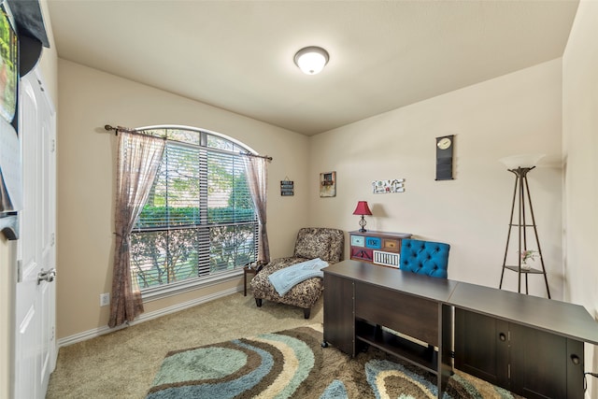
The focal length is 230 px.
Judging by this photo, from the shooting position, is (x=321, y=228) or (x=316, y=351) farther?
(x=321, y=228)

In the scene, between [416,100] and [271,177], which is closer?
[416,100]

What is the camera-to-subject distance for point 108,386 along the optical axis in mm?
1784

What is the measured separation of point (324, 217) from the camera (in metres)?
4.48

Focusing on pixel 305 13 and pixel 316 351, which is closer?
pixel 305 13

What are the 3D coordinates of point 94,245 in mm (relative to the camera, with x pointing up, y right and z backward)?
(-478, -2130, -2438)

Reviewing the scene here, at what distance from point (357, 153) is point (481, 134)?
1.70 meters

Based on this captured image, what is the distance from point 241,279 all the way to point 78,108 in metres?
2.86

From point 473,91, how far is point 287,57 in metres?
2.28

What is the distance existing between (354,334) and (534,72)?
10.5ft

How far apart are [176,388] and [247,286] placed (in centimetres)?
190

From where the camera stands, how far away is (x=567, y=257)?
2152mm

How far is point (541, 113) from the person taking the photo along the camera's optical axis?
2420 millimetres

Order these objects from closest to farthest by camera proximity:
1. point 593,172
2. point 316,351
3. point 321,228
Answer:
point 593,172 < point 316,351 < point 321,228

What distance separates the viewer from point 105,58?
2.27 m

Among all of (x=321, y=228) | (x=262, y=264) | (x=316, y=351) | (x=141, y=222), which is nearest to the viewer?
(x=316, y=351)

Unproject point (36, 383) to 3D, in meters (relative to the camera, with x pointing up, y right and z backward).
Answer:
(-1.09, -1.55, -1.39)

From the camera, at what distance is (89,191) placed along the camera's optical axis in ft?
7.90

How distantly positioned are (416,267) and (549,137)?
1.92m

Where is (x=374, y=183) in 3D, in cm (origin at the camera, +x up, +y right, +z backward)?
(26, 121, -377)

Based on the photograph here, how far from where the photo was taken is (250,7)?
1693 millimetres

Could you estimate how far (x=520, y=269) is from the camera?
2246mm

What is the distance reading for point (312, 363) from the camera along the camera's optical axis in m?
1.99
